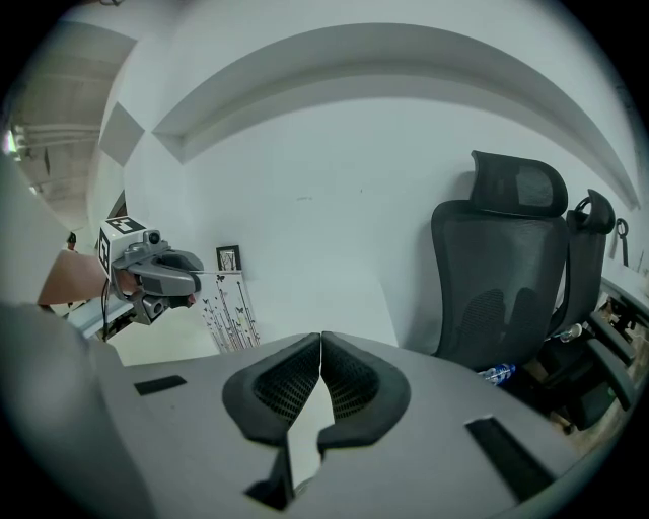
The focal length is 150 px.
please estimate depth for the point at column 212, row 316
15.9 cm
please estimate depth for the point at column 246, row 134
41.3 cm
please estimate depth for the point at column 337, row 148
38.6 cm
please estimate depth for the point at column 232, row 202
50.3 cm
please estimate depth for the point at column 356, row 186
41.1 cm
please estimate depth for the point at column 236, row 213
51.3 cm
